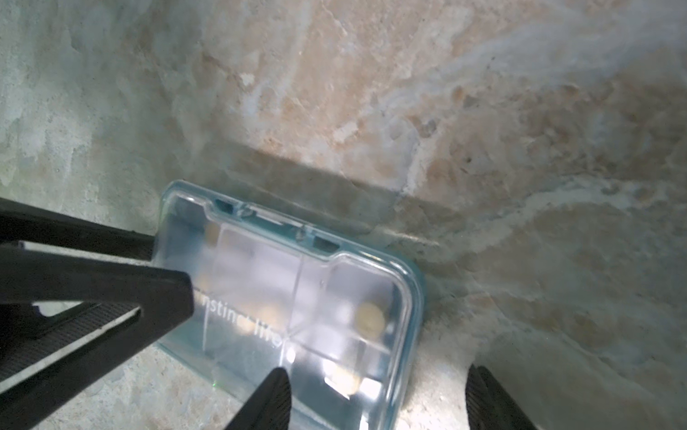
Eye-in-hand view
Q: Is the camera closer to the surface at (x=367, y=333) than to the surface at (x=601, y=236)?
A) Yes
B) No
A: B
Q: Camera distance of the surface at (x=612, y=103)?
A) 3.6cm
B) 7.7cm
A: B
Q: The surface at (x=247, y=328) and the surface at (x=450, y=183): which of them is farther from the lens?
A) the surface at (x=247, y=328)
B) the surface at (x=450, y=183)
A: A
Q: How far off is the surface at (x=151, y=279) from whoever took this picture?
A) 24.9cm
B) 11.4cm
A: B
